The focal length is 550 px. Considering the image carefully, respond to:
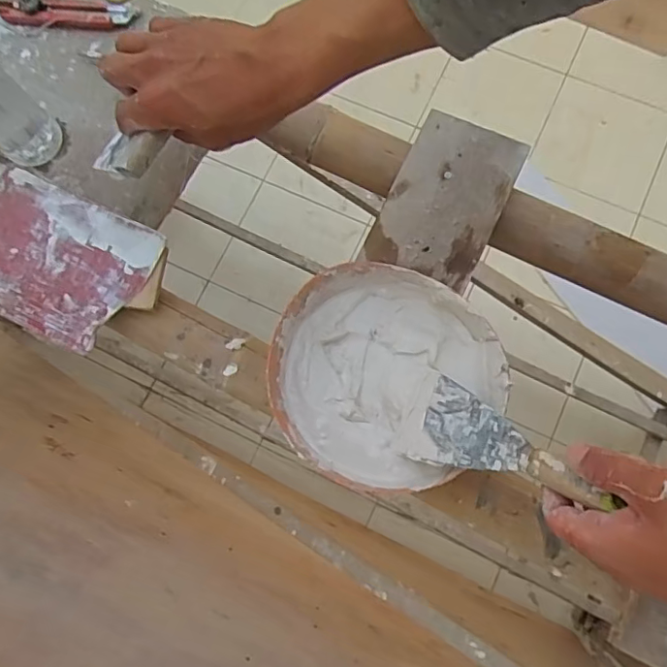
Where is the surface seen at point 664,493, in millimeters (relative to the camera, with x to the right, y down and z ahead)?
(157, 76, 261)

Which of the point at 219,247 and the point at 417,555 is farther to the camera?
the point at 219,247

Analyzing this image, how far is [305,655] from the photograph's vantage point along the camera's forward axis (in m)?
0.86

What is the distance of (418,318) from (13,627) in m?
0.58

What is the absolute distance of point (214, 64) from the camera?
1.154 ft

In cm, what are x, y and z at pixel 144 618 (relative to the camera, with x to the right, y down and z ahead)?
(-25.7, 38.7, 76.7)

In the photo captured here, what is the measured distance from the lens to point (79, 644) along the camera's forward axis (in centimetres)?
66.3

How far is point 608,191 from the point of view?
69.96 inches

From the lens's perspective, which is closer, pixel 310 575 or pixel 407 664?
pixel 407 664

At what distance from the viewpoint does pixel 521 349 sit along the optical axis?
145.0 cm

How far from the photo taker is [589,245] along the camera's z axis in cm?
50.1

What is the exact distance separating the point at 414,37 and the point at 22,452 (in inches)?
41.54

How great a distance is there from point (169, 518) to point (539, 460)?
90.2 centimetres

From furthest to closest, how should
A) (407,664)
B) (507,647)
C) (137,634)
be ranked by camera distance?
(507,647) → (407,664) → (137,634)

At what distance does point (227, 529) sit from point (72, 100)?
86.9 centimetres

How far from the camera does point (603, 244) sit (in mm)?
499

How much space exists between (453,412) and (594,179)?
1.65m

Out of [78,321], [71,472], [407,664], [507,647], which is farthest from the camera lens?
[507,647]

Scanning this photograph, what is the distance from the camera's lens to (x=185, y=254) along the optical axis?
1734 mm

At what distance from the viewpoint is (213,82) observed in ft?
1.16

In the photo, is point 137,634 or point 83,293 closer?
point 83,293

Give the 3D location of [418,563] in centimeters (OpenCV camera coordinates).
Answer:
(21.6, 58.6, 141.9)

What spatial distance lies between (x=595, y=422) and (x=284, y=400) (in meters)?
1.44
